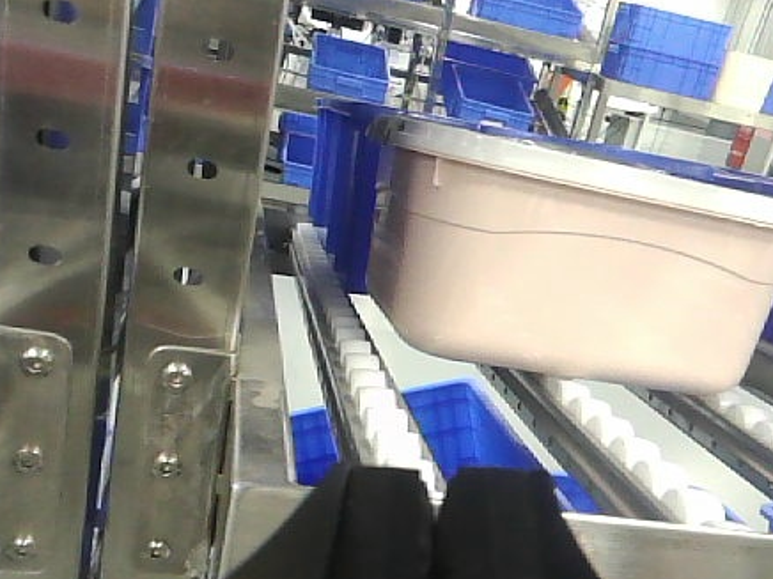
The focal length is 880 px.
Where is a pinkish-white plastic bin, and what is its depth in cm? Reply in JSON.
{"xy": [580, 262], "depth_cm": 58.7}
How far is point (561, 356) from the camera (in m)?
0.61
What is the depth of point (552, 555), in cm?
9.5
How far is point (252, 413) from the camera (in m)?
0.35
